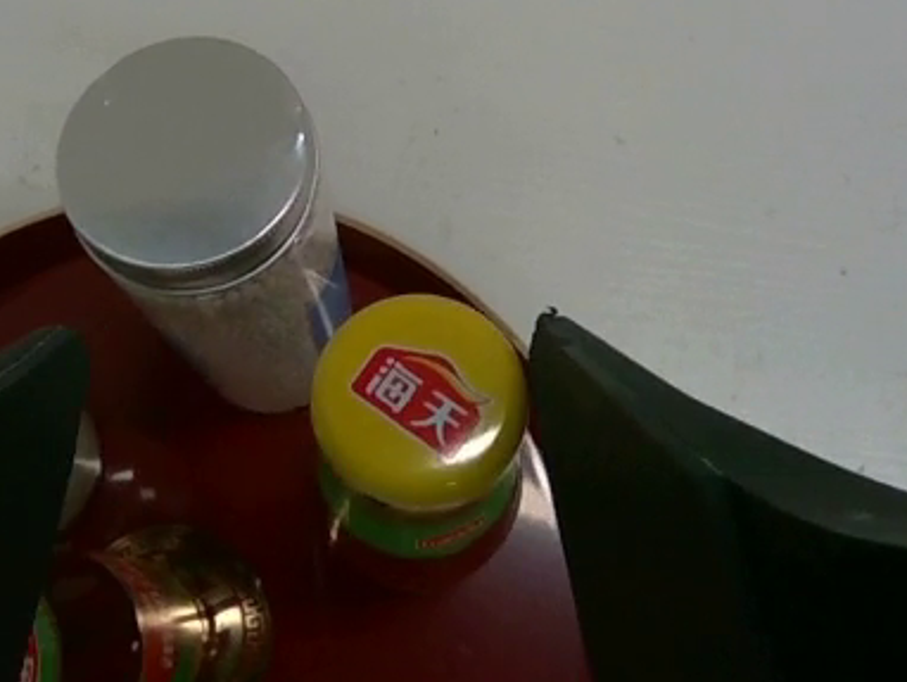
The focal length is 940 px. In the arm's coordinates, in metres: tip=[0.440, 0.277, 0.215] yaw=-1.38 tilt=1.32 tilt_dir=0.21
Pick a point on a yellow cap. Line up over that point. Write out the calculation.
Yellow cap: at (421, 407)
Where the gripper would land: (305, 345)
Offset right in the picture: about 0.018 m
Offset up in the picture: about -0.012 m
Picture right, in the arm's axes = (cos(yaw), sin(yaw)) = (cos(-1.38), sin(-1.38)) = (0.190, -0.982)
Picture up, in the arm's axes = (-sin(yaw), cos(yaw)) = (0.982, 0.190)
Move = offset right * picture right + offset up * picture up = 0.018 * (0.190, -0.982) + (-0.012) * (0.982, 0.190) = (-0.008, -0.020) m
New position = tip + move = (0.440, 0.277) + (-0.008, -0.020) = (0.432, 0.257) m
Length of the move = sqrt((-0.008)^2 + (-0.020)^2) = 0.022 m
Lined up to begin with (within 0.02 m)? 0.022 >= 0.02, so no
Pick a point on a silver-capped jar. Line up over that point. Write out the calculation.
Silver-capped jar: at (193, 155)
Where the gripper would land: (305, 345)
Offset right in the picture: about -0.028 m
Offset up in the picture: about 0.054 m
Picture right, in the arm's axes = (cos(yaw), sin(yaw)) = (cos(-1.38), sin(-1.38)) = (0.190, -0.982)
Picture up, in the arm's axes = (-sin(yaw), cos(yaw)) = (0.982, 0.190)
Move = offset right * picture right + offset up * picture up = -0.028 * (0.190, -0.982) + 0.054 * (0.982, 0.190) = (0.048, 0.038) m
New position = tip + move = (0.440, 0.277) + (0.048, 0.038) = (0.488, 0.315) m
Length of the move = sqrt(0.048^2 + 0.038^2) = 0.061 m
Lined up to begin with (within 0.02 m)? 0.061 >= 0.02, so no
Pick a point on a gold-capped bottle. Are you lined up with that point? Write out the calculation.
Gold-capped bottle: at (169, 630)
Where the gripper would land: (305, 345)
Offset right in the picture: about -0.053 m
Offset up in the picture: about -0.037 m
Picture right, in the arm's axes = (cos(yaw), sin(yaw)) = (cos(-1.38), sin(-1.38)) = (0.190, -0.982)
Picture up, in the arm's axes = (-sin(yaw), cos(yaw)) = (0.982, 0.190)
Move = offset right * picture right + offset up * picture up = -0.053 * (0.190, -0.982) + (-0.037) * (0.982, 0.190) = (-0.046, 0.045) m
New position = tip + move = (0.440, 0.277) + (-0.046, 0.045) = (0.394, 0.322) m
Length of the move = sqrt((-0.046)^2 + 0.045^2) = 0.064 m
Lined up (within 0.02 m)? 0.064 >= 0.02, so no
